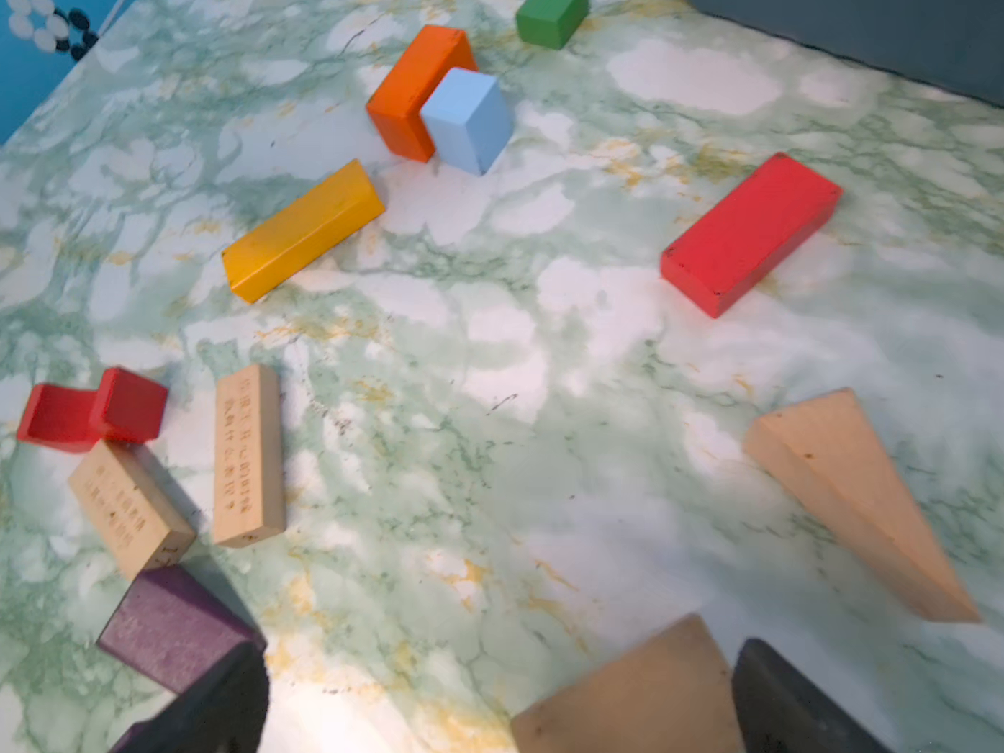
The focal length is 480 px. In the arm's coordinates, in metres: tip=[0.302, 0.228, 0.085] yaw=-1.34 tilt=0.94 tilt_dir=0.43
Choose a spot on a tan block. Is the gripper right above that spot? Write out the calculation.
Tan block: pixel (145, 533)
Spot straight below the gripper: (549, 658)
Offset right in the image ≈ -0.176 m
Offset up in the image ≈ 0.043 m
Image right, in the arm's axes = (cos(yaw), sin(yaw)) = (cos(-1.34), sin(-1.34)) = (0.229, -0.973)
Image up, in the arm's axes = (-sin(yaw), cos(yaw)) = (0.973, 0.229)
Move = offset right * image right + offset up * image up = -0.176 * (0.229, -0.973) + 0.043 * (0.973, 0.229) = (0.002, 0.181) m
Goal = tip + move = (0.302, 0.228) + (0.002, 0.181) = (0.304, 0.409) m
Length of the move = sqrt(0.002^2 + 0.181^2) = 0.181 m
Lined up (within 0.02 m)? 0.181 >= 0.02, so no
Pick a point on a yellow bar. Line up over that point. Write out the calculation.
Yellow bar: pixel (337, 209)
Spot straight below the gripper: (549, 658)
Offset right in the image ≈ -0.098 m
Offset up in the image ≈ 0.194 m
Image right, in the arm's axes = (cos(yaw), sin(yaw)) = (cos(-1.34), sin(-1.34)) = (0.229, -0.973)
Image up, in the arm's axes = (-sin(yaw), cos(yaw)) = (0.973, 0.229)
Move = offset right * image right + offset up * image up = -0.098 * (0.229, -0.973) + 0.194 * (0.973, 0.229) = (0.166, 0.140) m
Goal = tip + move = (0.302, 0.228) + (0.166, 0.140) = (0.468, 0.368) m
Length of the move = sqrt(0.166^2 + 0.140^2) = 0.217 m
Lined up before moving (within 0.02 m)? 0.217 >= 0.02, so no
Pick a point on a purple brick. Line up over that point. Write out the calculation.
Purple brick: pixel (169, 631)
Spot straight below the gripper: (549, 658)
Offset right in the image ≈ -0.147 m
Offset up in the image ≈ 0.006 m
Image right, in the arm's axes = (cos(yaw), sin(yaw)) = (cos(-1.34), sin(-1.34)) = (0.229, -0.973)
Image up, in the arm's axes = (-sin(yaw), cos(yaw)) = (0.973, 0.229)
Move = offset right * image right + offset up * image up = -0.147 * (0.229, -0.973) + 0.006 * (0.973, 0.229) = (-0.028, 0.144) m
Goal = tip + move = (0.302, 0.228) + (-0.028, 0.144) = (0.274, 0.372) m
Length of the move = sqrt((-0.028)^2 + 0.144^2) = 0.147 m
Lined up before moving (within 0.02 m)? 0.147 >= 0.02, so no
